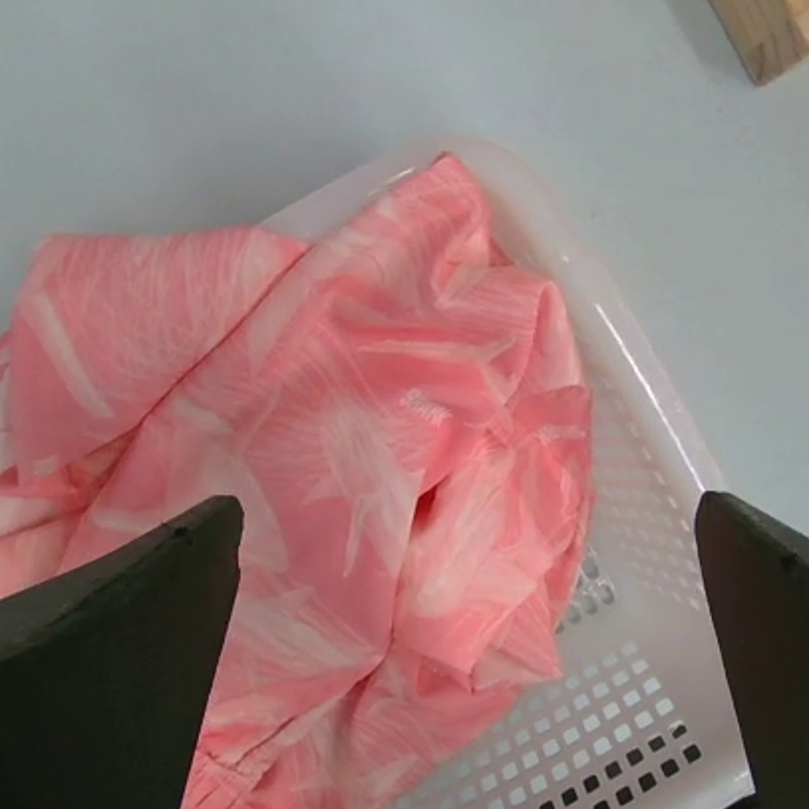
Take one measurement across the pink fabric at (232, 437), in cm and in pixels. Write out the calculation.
Physical size ~ 26.1 cm
Edges: (81, 237), (464, 744)
Size in the image = sqrt((464 - 81)**2 + (744 - 237)**2) = 635 px
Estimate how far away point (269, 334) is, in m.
0.265
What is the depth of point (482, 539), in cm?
31.3
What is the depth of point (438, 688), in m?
0.345
